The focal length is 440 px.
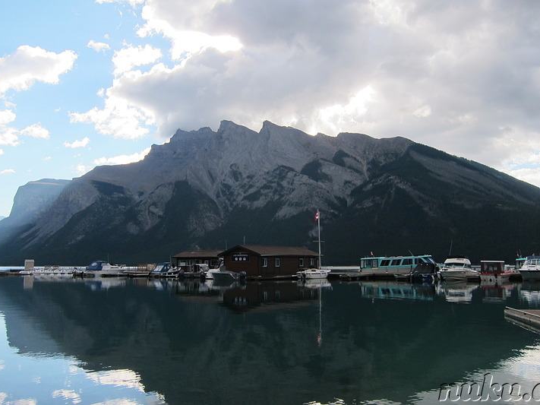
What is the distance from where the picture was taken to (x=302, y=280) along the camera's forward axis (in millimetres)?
79716

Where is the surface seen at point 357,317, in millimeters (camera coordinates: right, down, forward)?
(6375, 8446, 31905)

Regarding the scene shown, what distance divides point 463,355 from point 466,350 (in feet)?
3.93

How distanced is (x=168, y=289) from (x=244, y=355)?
145 feet

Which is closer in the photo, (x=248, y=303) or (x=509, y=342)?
(x=509, y=342)

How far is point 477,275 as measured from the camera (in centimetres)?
7465

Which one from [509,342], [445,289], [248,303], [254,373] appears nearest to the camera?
[254,373]

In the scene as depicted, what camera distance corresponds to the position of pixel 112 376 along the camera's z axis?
58.3 feet

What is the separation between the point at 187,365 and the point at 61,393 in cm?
503

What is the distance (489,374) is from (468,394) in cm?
277

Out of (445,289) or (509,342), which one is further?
(445,289)

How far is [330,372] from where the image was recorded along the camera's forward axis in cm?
1731

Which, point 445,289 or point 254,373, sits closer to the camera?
point 254,373

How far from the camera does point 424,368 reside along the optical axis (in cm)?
1795

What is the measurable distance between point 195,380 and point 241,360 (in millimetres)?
3185

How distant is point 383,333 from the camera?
25607 mm

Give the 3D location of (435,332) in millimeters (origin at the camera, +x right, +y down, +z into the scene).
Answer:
(9803, 7706, 25859)

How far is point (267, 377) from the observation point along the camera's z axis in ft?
55.9

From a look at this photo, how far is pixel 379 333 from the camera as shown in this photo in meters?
25.3

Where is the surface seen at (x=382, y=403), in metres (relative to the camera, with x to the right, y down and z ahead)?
(3.60, 6.42, 13.98)

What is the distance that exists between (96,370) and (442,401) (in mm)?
13806

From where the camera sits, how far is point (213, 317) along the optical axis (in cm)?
3276

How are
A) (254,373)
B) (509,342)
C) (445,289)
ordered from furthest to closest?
(445,289) > (509,342) > (254,373)
